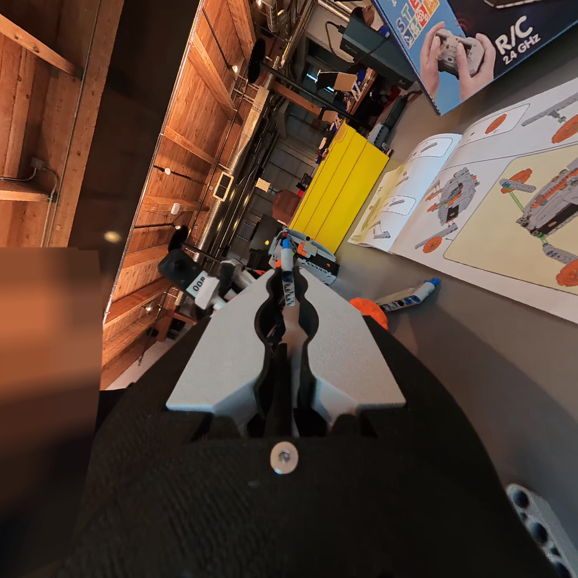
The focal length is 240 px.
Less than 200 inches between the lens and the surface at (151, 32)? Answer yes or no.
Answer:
Yes.
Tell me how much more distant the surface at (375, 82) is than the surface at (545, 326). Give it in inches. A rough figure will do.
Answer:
~100 inches.
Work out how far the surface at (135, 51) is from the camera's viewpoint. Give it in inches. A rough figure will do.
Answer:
~92 inches.
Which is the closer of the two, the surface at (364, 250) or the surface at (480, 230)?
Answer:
The surface at (480, 230).
